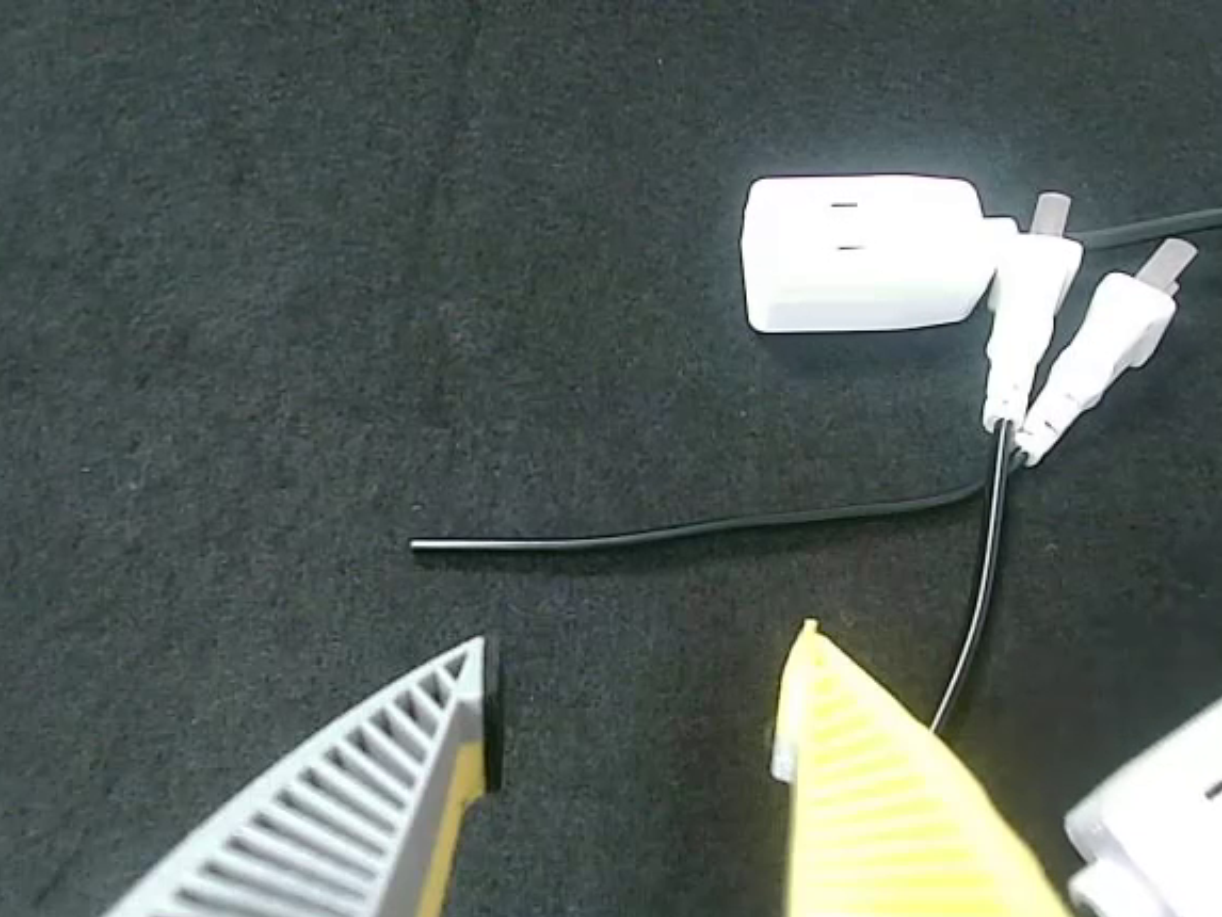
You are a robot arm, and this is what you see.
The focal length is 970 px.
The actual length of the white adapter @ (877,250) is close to 52 mm.
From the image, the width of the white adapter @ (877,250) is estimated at 32 mm.
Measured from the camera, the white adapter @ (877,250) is 200 mm away.
